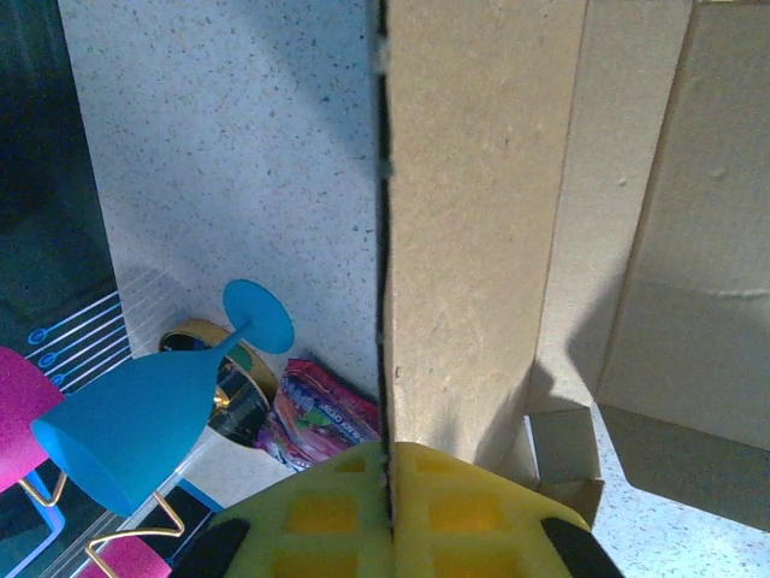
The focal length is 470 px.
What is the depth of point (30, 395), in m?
0.300
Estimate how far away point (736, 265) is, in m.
0.197
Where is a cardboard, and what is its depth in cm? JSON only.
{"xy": [682, 391], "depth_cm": 23.3}
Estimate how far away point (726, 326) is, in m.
0.210
